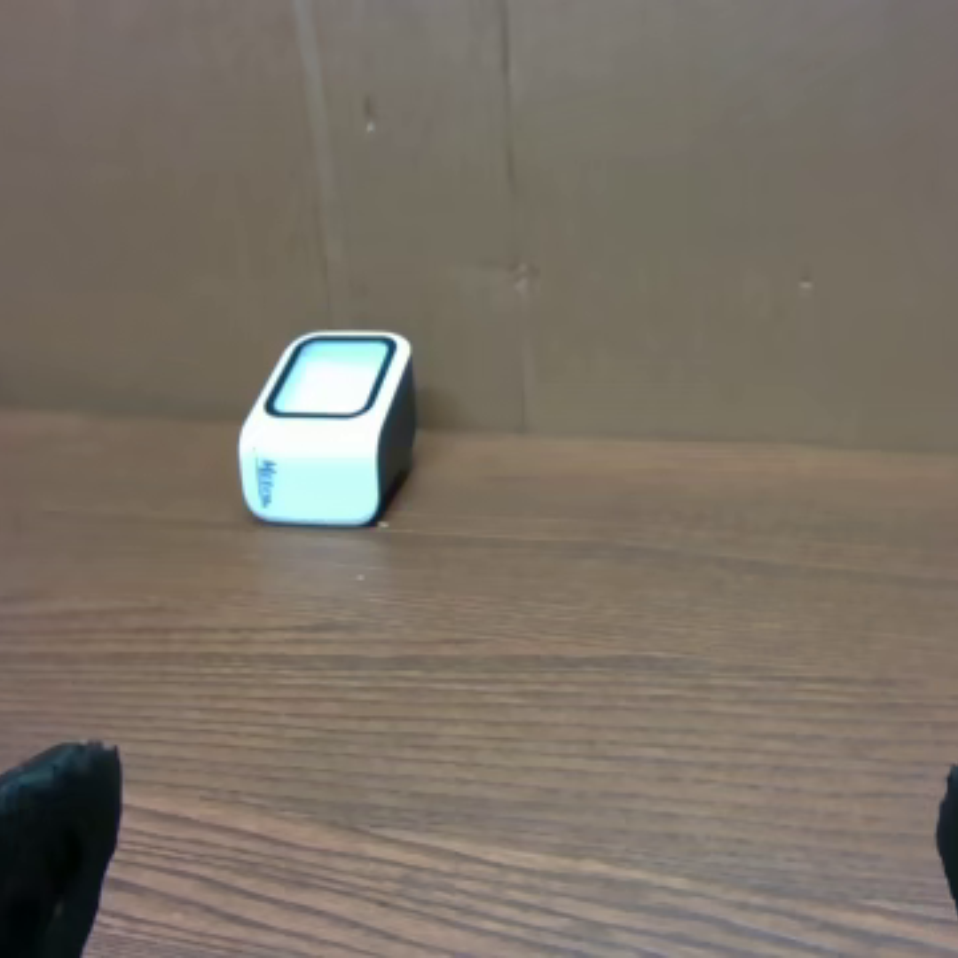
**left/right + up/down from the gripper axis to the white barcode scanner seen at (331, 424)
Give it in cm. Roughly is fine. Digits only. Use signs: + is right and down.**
-12, 11

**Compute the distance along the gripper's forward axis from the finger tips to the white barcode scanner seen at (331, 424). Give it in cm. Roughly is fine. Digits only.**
41

